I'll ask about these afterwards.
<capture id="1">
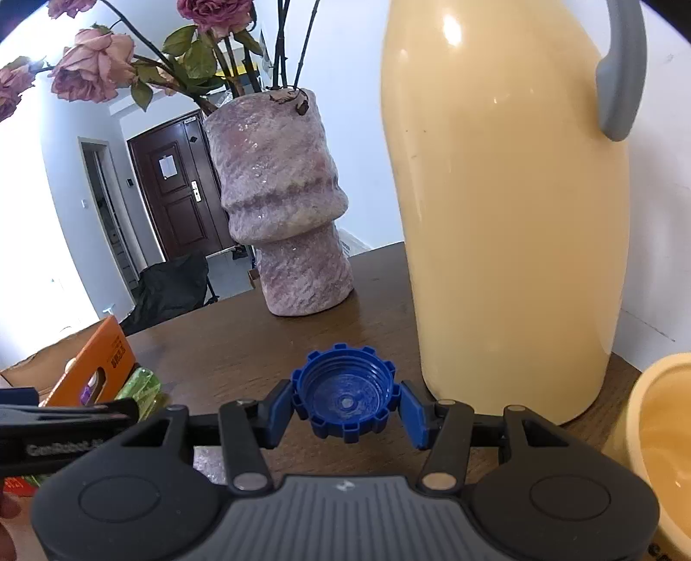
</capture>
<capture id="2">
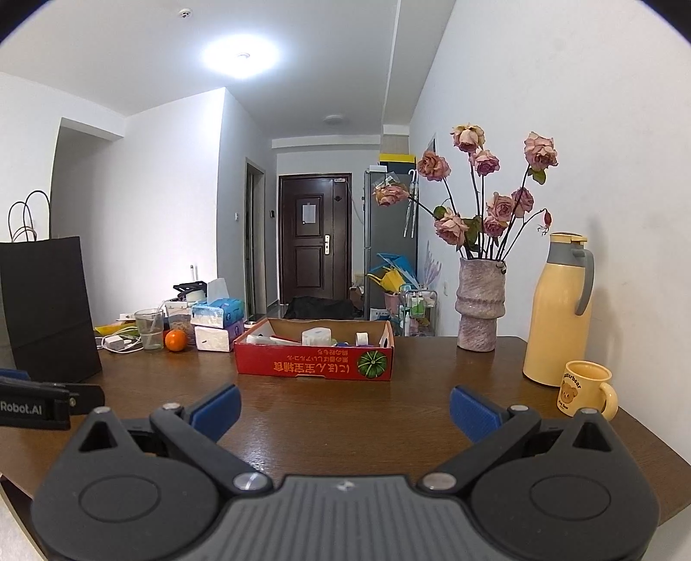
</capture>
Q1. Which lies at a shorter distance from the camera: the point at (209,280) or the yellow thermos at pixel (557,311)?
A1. yellow thermos at pixel (557,311)

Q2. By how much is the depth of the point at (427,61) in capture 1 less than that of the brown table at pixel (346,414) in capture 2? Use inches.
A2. 15.3

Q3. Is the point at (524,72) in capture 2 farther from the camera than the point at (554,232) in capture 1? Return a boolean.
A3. true

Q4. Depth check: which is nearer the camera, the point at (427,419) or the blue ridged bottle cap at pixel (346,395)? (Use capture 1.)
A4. point at (427,419)

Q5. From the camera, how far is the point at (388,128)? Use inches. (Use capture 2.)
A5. 139.6

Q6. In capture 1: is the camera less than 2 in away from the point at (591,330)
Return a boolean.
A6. false

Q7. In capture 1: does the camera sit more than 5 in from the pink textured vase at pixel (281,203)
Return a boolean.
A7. true

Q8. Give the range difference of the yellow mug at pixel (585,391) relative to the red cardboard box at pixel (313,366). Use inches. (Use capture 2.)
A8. -8.5

